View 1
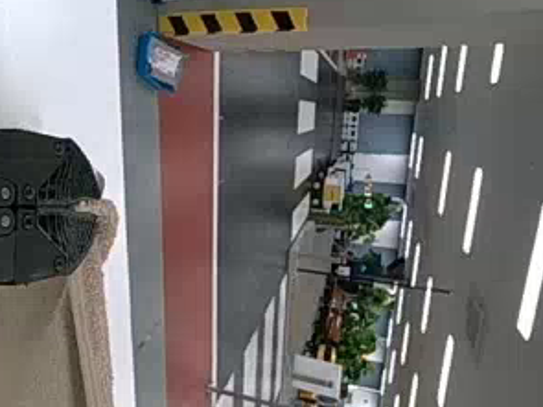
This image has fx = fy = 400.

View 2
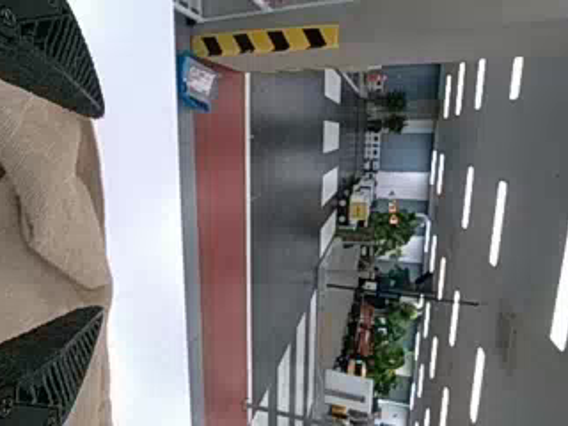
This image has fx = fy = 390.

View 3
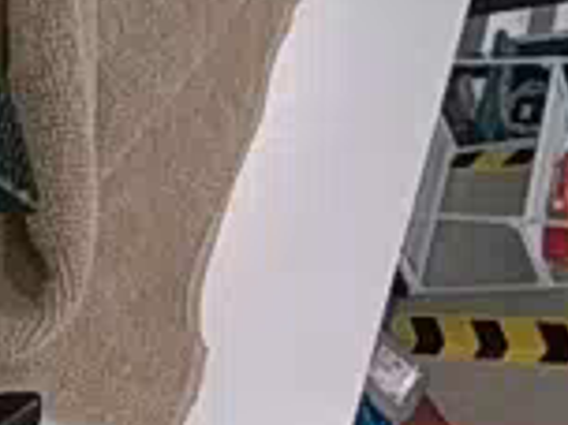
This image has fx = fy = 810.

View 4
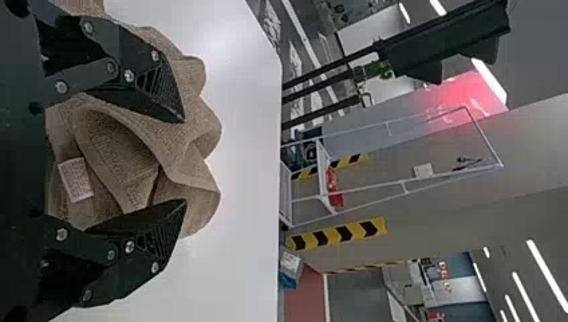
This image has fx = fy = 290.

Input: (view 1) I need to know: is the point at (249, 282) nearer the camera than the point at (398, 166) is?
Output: yes
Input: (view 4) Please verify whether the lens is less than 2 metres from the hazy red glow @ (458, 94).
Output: no
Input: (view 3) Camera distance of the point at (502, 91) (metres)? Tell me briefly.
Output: The camera is separated from the point at (502, 91) by 2.75 metres.
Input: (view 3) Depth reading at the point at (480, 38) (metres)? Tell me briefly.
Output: The point at (480, 38) is at a depth of 2.97 metres.
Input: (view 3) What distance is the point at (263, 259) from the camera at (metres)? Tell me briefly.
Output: The point at (263, 259) is at a depth of 0.39 metres.
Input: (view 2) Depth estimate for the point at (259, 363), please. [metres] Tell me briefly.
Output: Along the camera's viewing axis, the point at (259, 363) is 3.80 metres out.
